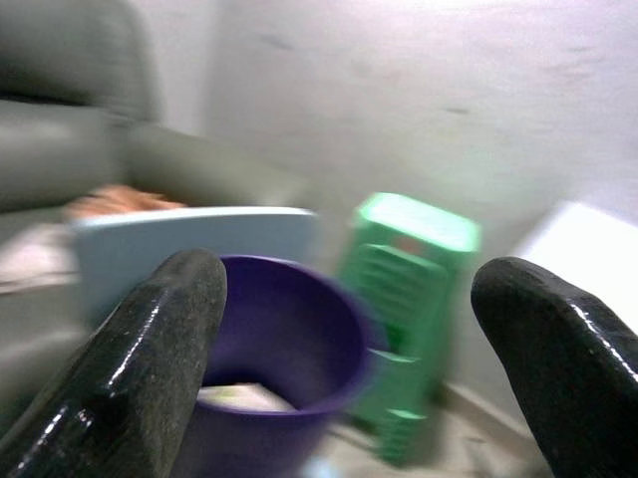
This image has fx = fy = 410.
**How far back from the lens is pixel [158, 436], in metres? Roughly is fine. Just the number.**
0.07

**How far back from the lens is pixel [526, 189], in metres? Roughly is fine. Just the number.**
1.00

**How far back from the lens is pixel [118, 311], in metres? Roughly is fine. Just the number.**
0.07

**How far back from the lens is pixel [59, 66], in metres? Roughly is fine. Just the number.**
0.88

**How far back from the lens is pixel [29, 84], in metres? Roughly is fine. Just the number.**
0.86

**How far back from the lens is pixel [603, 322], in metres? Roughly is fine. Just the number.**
0.07

